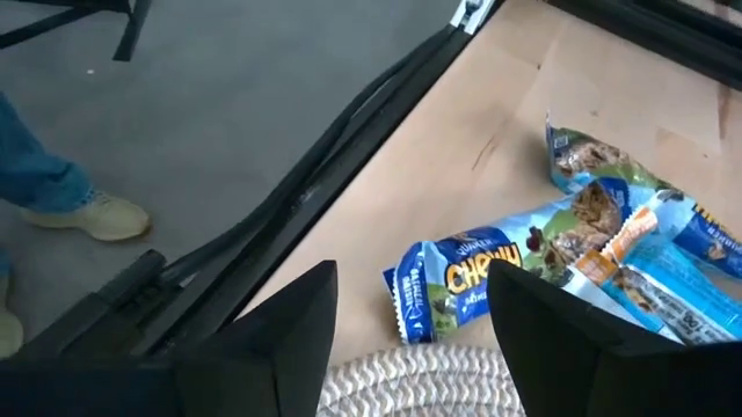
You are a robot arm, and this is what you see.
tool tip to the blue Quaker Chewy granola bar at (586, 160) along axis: 8.2 cm
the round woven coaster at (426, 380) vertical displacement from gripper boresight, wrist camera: 4.4 cm down
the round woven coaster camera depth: 12.9 cm
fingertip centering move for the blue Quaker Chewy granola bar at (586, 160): 9.3 cm right, then 1.5 cm up
